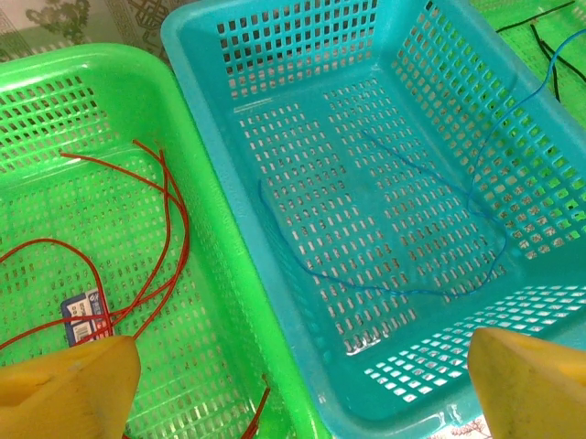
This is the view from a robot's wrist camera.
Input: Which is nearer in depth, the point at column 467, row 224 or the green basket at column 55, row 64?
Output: The green basket at column 55, row 64 is in front.
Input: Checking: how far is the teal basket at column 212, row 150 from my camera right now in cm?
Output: Its depth is about 24.0 cm.
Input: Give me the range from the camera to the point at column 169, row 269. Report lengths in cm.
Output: Roughly 31.0 cm.
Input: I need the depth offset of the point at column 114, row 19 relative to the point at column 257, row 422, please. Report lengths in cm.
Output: The point at column 114, row 19 is 7.6 cm farther back.
